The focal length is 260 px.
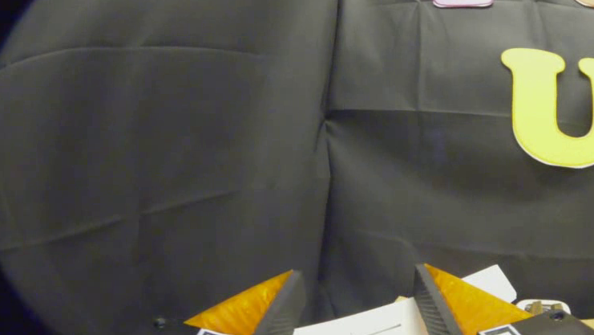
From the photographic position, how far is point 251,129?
0.703m

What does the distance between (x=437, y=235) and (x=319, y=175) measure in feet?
1.442

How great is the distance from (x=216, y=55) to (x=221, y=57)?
0.019m

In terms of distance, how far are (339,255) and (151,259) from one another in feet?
2.061

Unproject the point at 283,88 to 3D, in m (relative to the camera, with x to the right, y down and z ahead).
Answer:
(-0.049, -0.269, 0.749)

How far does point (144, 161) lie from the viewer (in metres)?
0.528

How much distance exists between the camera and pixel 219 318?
0.097m

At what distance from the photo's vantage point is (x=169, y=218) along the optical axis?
0.582 meters

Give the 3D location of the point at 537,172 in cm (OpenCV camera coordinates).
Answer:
(57.1, 1.8, 41.5)

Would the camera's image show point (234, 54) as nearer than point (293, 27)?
Yes

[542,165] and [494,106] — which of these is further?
[494,106]

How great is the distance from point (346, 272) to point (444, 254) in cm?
37.7

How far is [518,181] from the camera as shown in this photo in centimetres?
45.4

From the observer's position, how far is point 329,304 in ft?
3.087

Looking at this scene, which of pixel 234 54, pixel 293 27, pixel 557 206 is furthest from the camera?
pixel 293 27

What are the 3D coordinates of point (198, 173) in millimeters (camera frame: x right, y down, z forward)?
(-256, 19, 626)

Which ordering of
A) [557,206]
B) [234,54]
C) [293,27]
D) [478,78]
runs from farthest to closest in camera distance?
[293,27], [234,54], [478,78], [557,206]

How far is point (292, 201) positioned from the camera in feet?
2.639

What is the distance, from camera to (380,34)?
728 millimetres

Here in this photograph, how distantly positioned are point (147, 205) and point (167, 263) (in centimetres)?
18.4

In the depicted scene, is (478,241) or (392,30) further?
(392,30)

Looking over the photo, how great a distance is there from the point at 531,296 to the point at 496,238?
0.259 m

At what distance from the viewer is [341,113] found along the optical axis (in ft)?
2.742
